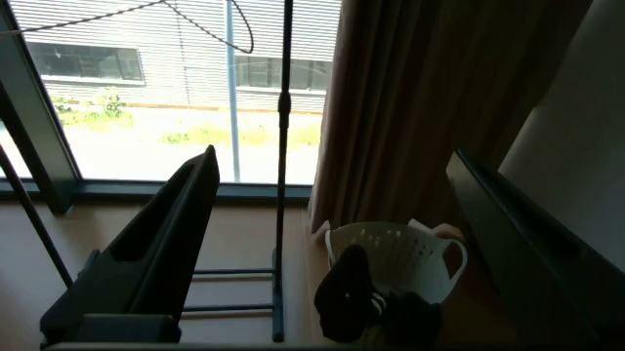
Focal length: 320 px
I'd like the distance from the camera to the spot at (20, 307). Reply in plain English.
The depth is 1.19 m.

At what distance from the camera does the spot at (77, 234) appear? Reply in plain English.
Roughly 1.47 m.

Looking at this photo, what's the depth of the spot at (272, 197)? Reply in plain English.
Looks like 1.71 m.

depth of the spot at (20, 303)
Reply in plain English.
Around 1.20 m.

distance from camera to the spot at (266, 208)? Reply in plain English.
Roughly 1.72 m.

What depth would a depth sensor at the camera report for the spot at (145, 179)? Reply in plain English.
1.72 m.

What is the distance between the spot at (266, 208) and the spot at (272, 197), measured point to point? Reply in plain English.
Roughly 0.07 m.

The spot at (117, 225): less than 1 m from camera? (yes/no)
No.

